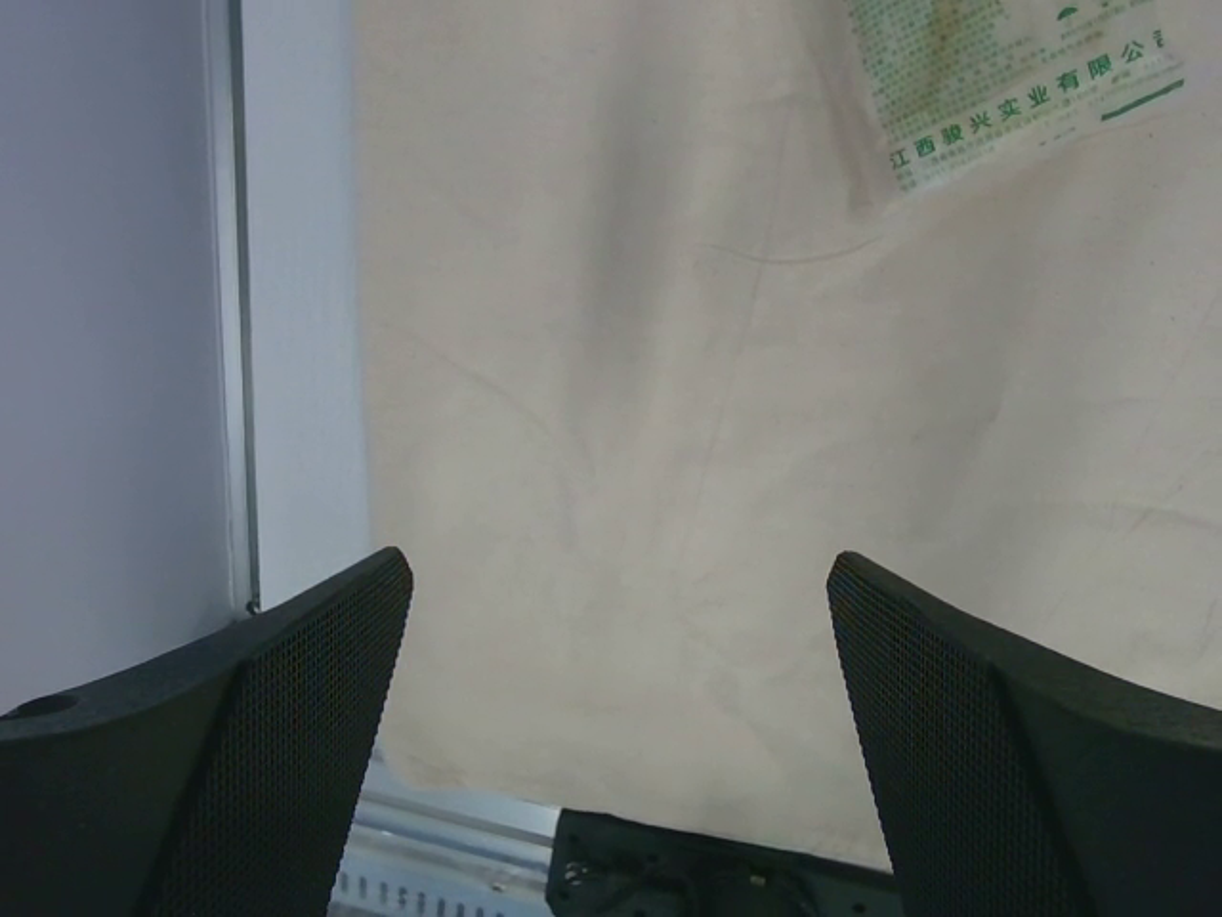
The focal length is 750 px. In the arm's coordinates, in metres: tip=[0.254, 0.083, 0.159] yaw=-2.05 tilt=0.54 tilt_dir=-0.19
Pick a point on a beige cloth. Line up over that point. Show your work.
Beige cloth: pixel (669, 381)
Going straight down, the gripper lands at: (687, 393)
Gap right in the image ≈ -0.007 m
Gap up in the image ≈ 0.004 m
Image right, in the arm's axes = (cos(yaw), sin(yaw)) = (cos(-2.05), sin(-2.05)) = (-0.461, -0.887)
Image up, in the arm's axes = (-sin(yaw), cos(yaw)) = (0.887, -0.461)
Move = gap right × image right + gap up × image up = -0.007 × (-0.461, -0.887) + 0.004 × (0.887, -0.461) = (0.007, 0.004) m
Goal = tip + move = (0.254, 0.083) + (0.007, 0.004) = (0.261, 0.087) m
Distance to move = √(0.007² + 0.004²) = 0.008 m
Lined up before moving (within 0.02 m)? 0.008 < 0.02, so yes
